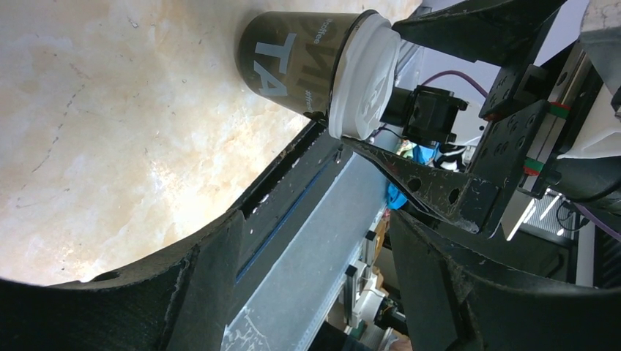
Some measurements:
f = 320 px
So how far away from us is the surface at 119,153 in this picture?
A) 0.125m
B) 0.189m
B
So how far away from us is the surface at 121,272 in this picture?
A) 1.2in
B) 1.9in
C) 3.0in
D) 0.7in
C
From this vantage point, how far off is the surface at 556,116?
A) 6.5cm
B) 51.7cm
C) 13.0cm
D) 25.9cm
C
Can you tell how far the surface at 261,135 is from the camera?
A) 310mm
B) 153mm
A
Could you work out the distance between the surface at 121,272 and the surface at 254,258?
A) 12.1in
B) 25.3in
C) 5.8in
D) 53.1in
A
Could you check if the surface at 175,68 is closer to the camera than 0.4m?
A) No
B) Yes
B
